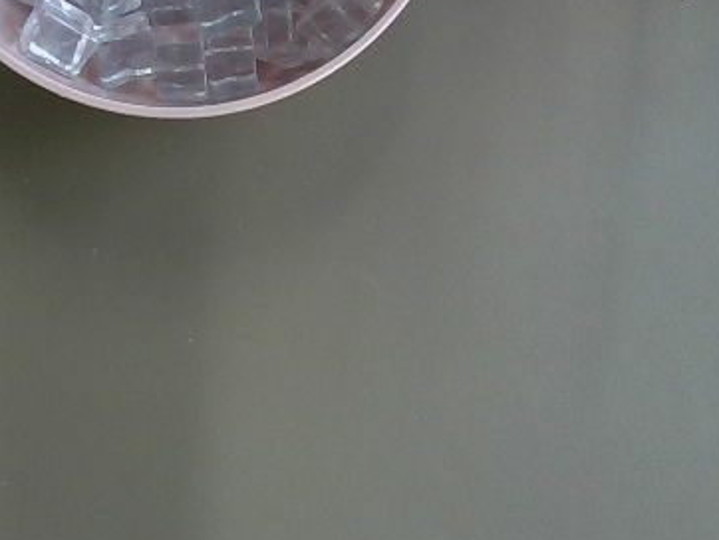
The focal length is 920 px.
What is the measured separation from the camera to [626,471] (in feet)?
1.342

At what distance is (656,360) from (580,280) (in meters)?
0.047

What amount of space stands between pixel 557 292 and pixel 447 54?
11.5 centimetres

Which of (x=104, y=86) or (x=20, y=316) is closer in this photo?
(x=104, y=86)

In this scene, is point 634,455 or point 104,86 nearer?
point 104,86

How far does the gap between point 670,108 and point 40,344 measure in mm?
294

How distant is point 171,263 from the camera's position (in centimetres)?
39.6

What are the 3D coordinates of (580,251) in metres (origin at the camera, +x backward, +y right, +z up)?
(-0.409, 0.096, 0.008)

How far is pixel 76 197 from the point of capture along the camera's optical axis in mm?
394

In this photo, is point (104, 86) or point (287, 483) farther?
point (287, 483)

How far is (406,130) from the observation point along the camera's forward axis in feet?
1.326

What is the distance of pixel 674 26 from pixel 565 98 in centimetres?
5.8

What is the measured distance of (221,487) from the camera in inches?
15.62

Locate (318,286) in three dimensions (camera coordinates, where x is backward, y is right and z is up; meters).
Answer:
(-0.401, -0.018, -0.007)

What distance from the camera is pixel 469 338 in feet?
1.329

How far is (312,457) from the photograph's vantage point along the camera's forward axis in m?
0.400

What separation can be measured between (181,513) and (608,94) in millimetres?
261

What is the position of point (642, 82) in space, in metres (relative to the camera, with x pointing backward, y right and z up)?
(-0.412, 0.124, 0.083)

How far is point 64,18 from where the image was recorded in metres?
0.332

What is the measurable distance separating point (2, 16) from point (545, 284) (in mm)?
248

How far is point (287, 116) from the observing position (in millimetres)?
401
